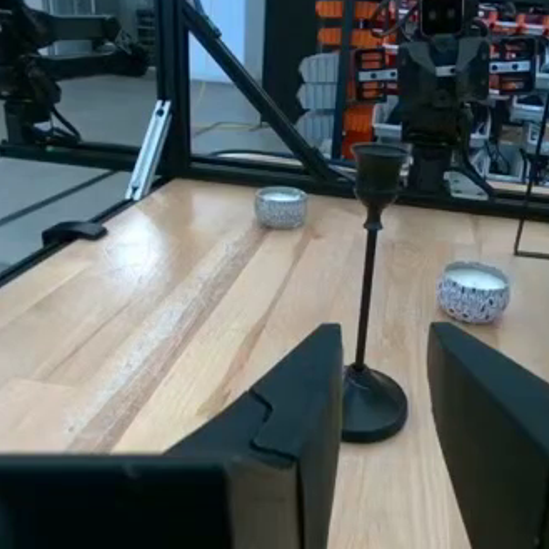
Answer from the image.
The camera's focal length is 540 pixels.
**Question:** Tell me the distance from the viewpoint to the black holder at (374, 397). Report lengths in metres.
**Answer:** 0.345 m.

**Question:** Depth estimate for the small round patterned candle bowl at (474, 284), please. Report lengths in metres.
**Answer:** Looks like 0.451 m.

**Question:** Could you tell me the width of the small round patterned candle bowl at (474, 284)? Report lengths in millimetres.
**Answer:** I'd put it at 59 mm.

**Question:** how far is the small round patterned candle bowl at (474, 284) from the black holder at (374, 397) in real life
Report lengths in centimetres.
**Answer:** It comes to 15.5 cm.

